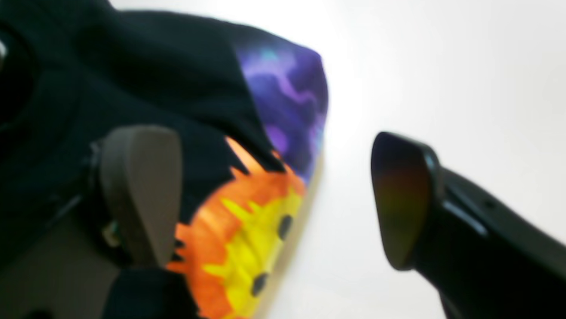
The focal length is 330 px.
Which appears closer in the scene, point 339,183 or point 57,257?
point 57,257

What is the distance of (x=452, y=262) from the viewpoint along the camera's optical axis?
2.73 inches

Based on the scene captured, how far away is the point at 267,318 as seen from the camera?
0.575ft

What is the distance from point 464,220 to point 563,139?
20.8 centimetres

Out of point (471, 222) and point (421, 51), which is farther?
point (421, 51)

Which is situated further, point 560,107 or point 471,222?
point 560,107

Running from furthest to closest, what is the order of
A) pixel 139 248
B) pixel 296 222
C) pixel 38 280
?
1. pixel 296 222
2. pixel 139 248
3. pixel 38 280

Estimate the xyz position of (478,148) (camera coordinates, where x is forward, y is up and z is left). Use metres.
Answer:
(0.211, 0.006, -0.124)

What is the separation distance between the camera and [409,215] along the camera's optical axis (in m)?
0.08

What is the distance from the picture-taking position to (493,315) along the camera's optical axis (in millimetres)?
60

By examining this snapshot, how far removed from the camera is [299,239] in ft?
0.62

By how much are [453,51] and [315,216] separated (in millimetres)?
153

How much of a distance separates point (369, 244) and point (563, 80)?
17.9 centimetres

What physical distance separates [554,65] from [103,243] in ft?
0.95

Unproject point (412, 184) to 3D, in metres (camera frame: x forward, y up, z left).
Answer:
(0.080, -0.006, -0.031)

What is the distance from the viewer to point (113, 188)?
70mm

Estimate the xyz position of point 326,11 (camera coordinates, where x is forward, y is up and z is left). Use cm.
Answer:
(24.4, 10.6, -3.1)

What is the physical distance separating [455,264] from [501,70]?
0.699ft

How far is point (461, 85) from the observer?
0.23 meters

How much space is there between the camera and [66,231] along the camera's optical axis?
0.06 metres

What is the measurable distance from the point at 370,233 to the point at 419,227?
4.76 inches

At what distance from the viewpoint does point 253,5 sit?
0.24m

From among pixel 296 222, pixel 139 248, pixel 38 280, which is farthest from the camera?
pixel 296 222
